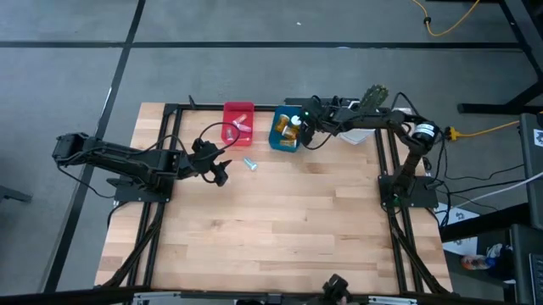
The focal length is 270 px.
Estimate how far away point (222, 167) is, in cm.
90.2
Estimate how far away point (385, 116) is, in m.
0.75
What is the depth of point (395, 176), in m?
0.91
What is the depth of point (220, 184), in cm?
88.3
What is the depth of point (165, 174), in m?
0.78
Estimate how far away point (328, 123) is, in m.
0.87
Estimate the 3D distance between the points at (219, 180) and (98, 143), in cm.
35.0
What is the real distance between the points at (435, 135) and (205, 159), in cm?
63.0
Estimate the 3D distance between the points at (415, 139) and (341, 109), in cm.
24.5
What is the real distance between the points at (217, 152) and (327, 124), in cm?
36.1
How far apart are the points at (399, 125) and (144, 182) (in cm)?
79.6
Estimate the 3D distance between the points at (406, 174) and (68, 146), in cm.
100.2
